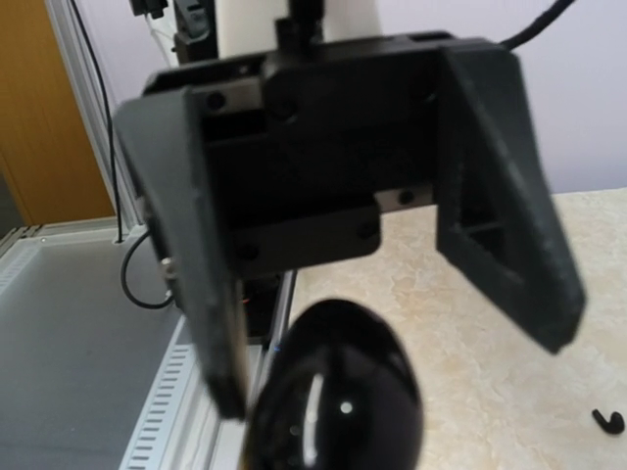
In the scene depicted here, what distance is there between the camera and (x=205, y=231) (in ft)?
0.32

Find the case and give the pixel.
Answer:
[338, 393]

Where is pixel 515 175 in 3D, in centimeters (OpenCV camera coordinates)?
(4.5, -1.3, 10.4)

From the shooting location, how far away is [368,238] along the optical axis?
0.16m

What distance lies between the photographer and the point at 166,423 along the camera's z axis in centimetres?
44.8

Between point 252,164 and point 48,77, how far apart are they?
4.702 feet

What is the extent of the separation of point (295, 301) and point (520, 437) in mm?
296

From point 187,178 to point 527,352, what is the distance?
0.44 metres

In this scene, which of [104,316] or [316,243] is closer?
[316,243]

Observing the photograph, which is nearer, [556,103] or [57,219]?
[556,103]

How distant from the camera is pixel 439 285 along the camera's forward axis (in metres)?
0.56

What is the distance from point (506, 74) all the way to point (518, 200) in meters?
0.04

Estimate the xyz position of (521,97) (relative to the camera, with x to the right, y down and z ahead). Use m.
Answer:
(0.053, -0.034, 0.116)

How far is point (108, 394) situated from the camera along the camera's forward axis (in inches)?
19.36

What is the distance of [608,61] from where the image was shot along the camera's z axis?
0.64m

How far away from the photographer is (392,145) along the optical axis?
149mm

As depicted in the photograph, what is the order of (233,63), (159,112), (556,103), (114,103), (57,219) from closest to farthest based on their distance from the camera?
(159,112) < (233,63) < (556,103) < (114,103) < (57,219)

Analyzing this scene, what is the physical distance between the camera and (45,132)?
1394 mm
